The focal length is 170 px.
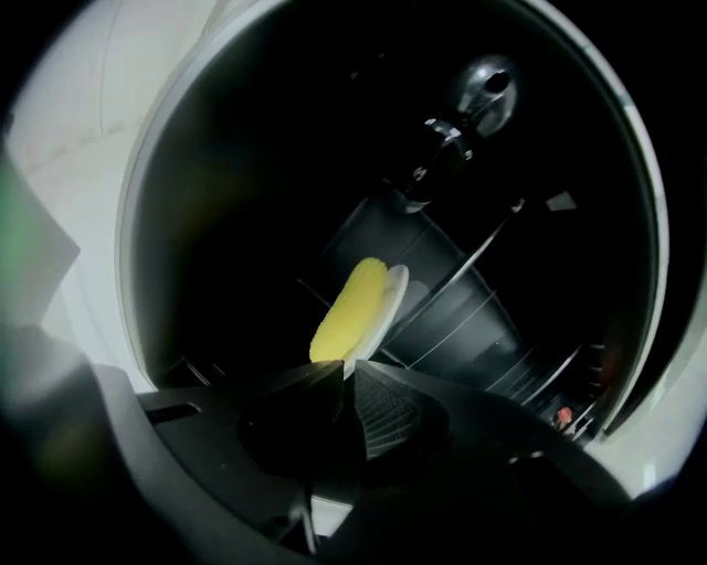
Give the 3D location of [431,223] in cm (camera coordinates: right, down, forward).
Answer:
(14.9, -11.3, 29.5)

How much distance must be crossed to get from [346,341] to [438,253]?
0.257m

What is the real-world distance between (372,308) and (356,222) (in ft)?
0.654

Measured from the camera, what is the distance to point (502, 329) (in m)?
0.328

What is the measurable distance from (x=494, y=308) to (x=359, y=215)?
368 mm

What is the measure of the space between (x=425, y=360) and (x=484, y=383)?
215 millimetres

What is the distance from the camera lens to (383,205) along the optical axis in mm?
298

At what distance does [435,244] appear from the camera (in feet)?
0.998

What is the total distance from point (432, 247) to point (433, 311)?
0.137m

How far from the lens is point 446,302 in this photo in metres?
0.330

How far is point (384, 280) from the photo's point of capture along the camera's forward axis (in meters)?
0.199

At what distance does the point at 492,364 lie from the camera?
0.349m

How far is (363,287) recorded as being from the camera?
0.187 meters

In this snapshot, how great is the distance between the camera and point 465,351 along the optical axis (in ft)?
1.157

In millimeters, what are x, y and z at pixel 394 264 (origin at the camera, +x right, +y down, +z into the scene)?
(81, -35, 322)

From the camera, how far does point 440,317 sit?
1.114 feet

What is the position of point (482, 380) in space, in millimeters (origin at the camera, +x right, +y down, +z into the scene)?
(358, 275, 358)
